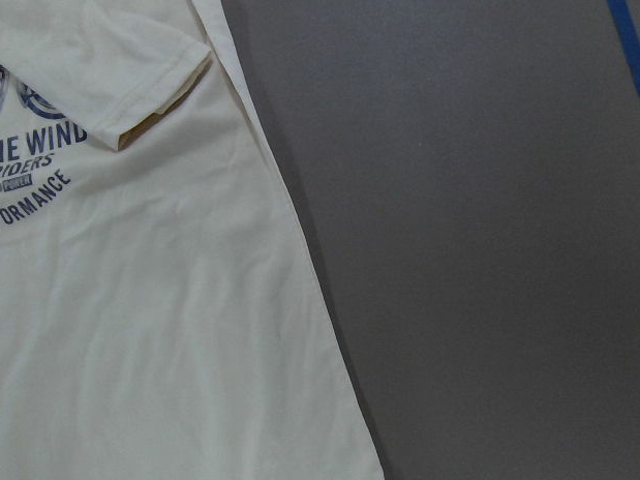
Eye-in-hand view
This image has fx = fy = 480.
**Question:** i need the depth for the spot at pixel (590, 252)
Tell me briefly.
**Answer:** Maybe 256 millimeters.

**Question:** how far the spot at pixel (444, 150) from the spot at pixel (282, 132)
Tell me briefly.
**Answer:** Just about 94 millimeters.

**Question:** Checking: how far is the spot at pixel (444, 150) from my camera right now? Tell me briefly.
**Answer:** Estimated at 272 millimeters.

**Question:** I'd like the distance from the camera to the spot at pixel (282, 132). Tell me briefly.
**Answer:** Somewhere near 284 millimeters.

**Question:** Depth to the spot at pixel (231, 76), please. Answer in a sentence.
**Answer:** Its depth is about 284 millimeters.

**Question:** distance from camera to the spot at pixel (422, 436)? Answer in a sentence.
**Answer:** I'd estimate 253 millimeters.

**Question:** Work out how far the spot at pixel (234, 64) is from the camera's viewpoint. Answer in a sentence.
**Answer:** The depth is 285 millimeters.

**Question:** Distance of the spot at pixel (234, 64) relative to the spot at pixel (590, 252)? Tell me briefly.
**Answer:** Straight line: 227 millimeters.

